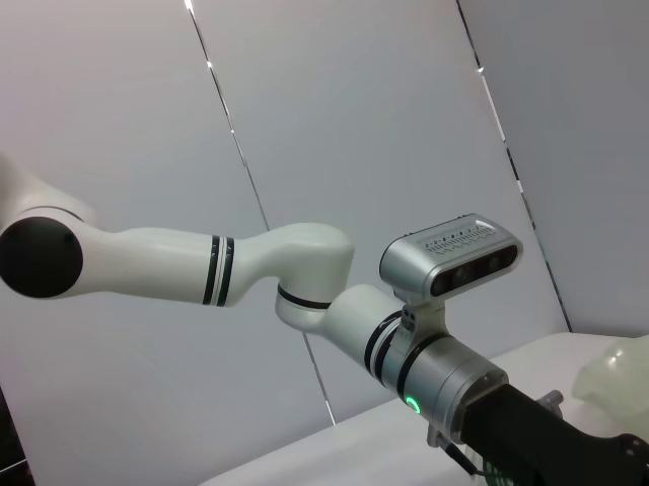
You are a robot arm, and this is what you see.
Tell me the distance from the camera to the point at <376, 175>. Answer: From where the picture was taken, the point at <376, 175> is about 94.7 centimetres away.
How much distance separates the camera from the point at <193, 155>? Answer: Along the camera's viewing axis, the point at <193, 155> is 89.5 centimetres out.
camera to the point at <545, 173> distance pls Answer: Seen from the camera, the point at <545, 173> lies at a depth of 91.8 centimetres.
